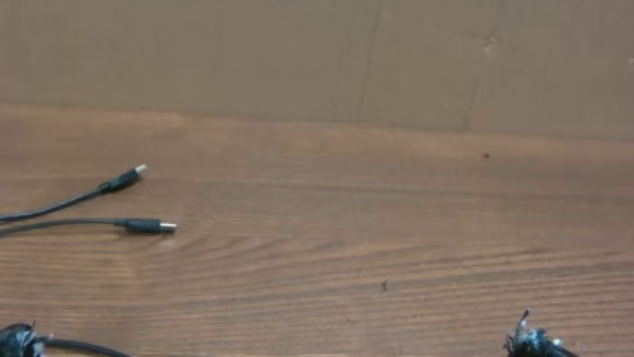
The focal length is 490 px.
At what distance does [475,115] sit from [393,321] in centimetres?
40.1

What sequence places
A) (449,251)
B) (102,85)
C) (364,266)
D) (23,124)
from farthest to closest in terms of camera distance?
(102,85)
(23,124)
(449,251)
(364,266)

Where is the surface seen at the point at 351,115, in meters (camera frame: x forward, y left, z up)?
(0.639, -0.043, 0.082)

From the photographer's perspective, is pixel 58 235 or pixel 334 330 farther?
pixel 58 235

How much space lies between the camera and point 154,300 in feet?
1.074

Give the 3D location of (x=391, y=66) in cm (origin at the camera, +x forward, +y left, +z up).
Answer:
(61.6, -9.2, 14.0)

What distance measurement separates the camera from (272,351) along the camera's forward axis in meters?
0.305

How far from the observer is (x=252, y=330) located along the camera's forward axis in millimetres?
317

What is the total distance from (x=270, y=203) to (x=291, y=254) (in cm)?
7.4

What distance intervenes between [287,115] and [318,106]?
42 millimetres

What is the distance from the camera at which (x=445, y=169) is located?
0.560 m

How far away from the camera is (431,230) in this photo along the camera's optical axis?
44.7cm

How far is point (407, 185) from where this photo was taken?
1.688 feet

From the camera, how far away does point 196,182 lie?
18.34 inches

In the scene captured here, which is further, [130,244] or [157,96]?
[157,96]

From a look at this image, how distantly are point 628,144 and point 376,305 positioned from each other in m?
0.533

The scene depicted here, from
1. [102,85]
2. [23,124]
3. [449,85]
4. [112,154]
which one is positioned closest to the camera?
[112,154]

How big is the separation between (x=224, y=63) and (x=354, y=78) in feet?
0.534

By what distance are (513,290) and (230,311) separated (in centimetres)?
22.2

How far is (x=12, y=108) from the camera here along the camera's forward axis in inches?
21.90

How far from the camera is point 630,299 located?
1.314ft

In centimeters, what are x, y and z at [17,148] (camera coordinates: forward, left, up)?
(47.8, 31.1, 3.1)

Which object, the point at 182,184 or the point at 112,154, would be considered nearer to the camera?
the point at 182,184
